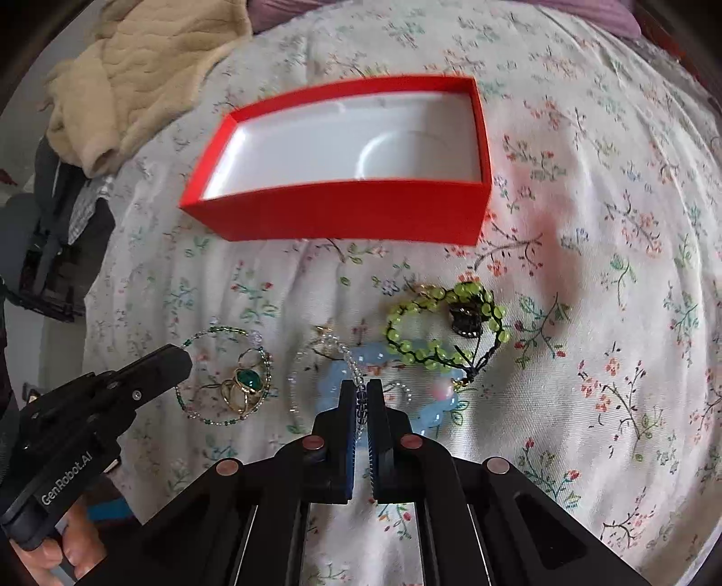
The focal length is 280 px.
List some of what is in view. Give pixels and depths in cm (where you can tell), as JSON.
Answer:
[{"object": "green bead bracelet", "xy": [216, 333]}, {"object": "pale blue bead bracelet", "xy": [342, 371]}, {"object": "lime bead bracelet", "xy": [445, 325]}, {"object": "open red box", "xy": [342, 208], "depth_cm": 13.0}, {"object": "beige blanket", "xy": [149, 59]}, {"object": "clear bead bracelet", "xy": [299, 365]}]

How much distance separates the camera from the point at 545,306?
4.85 inches

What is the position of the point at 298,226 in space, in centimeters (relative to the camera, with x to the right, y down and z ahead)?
(-3.8, -5.4, 15.8)

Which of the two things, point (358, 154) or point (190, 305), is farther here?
point (190, 305)

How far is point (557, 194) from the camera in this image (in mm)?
131

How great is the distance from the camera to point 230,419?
16.0 centimetres

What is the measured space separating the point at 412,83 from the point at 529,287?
0.139 m

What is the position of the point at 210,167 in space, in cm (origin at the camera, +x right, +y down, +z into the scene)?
(-10.8, -10.6, 15.5)

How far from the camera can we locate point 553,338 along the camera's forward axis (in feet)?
0.381

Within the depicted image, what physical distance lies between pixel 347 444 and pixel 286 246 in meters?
0.139

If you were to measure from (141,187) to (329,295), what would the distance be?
1.461 feet

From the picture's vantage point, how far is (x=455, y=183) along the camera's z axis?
3.81 inches

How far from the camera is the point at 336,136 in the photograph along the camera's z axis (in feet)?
0.475

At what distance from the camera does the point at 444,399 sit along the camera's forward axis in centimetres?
12.2

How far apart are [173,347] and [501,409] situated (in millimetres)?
176

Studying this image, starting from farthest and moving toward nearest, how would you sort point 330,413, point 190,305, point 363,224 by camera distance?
point 190,305, point 363,224, point 330,413

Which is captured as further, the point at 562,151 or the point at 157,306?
the point at 157,306

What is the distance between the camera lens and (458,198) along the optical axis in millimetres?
105
